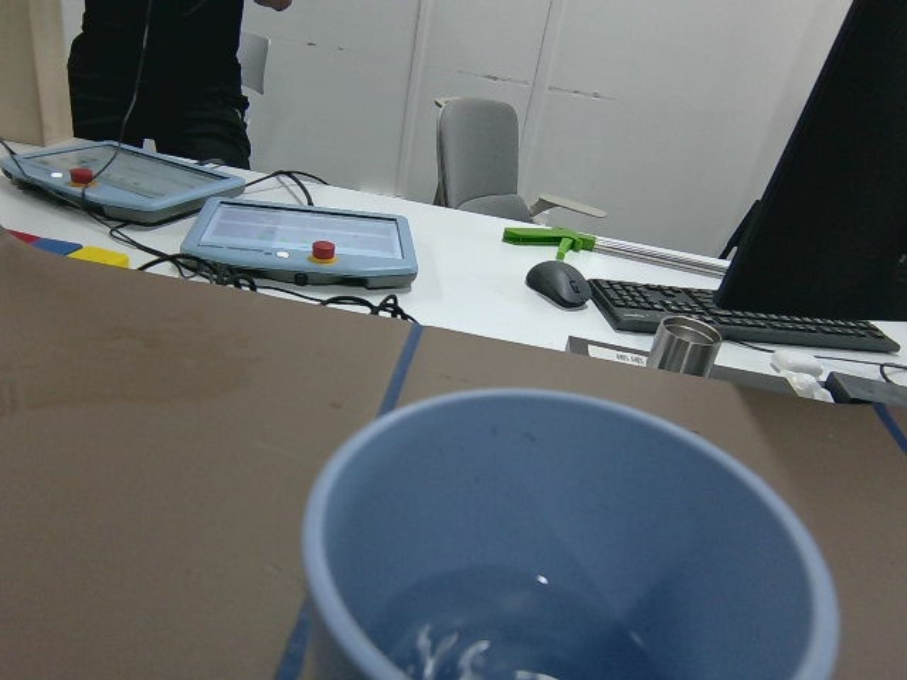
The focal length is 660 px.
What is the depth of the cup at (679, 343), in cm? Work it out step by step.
Real span ~ 5.3 cm
Opposite edges: (655, 338), (715, 352)
Span in pixels = sqrt((715 - 655)**2 + (352 - 338)**2) = 62 px
Depth = focal length * real span / span in pixels = 660 * 5.3 / 62 = 56.4 cm
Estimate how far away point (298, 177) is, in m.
1.18
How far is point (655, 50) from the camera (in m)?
2.17
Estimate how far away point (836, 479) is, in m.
0.46
